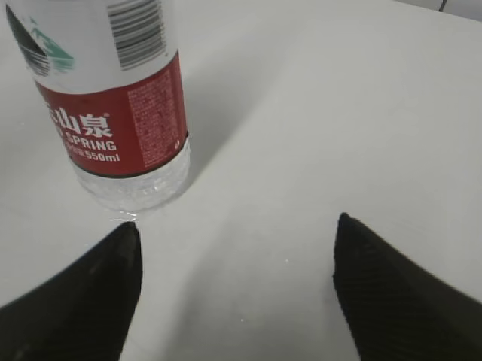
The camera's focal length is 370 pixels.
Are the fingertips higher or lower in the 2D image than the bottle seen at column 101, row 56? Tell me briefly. The fingertips are lower in the 2D image.
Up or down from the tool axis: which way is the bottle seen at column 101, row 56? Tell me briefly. Go up.
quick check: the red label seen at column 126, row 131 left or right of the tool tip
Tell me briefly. Confirmed: left.
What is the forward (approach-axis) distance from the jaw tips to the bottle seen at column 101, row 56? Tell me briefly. The bottle seen at column 101, row 56: 41mm.
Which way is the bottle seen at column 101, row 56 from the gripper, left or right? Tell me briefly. left
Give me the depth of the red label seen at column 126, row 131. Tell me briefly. It's roughly 161mm from the lens.
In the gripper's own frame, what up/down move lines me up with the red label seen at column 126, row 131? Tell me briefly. The gripper should go 21mm up.
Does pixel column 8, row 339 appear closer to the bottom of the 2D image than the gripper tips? Yes.
